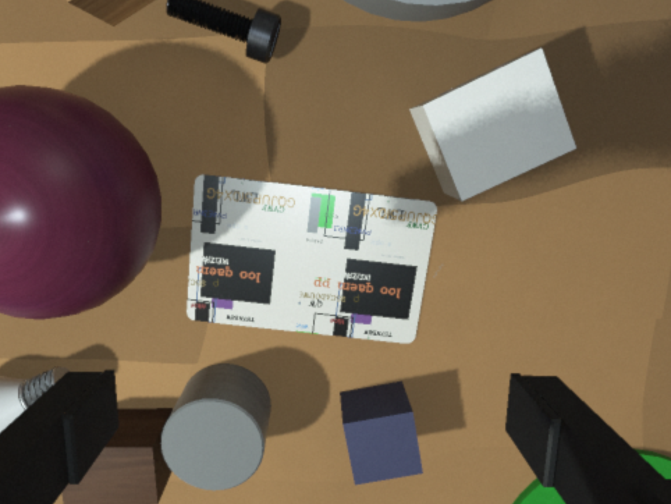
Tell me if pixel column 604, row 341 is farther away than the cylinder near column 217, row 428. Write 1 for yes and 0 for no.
1
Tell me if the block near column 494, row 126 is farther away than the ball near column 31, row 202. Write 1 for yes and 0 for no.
1
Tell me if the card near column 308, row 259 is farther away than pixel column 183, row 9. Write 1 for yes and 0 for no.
1
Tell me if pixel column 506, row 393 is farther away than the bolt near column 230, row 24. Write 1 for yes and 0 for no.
1
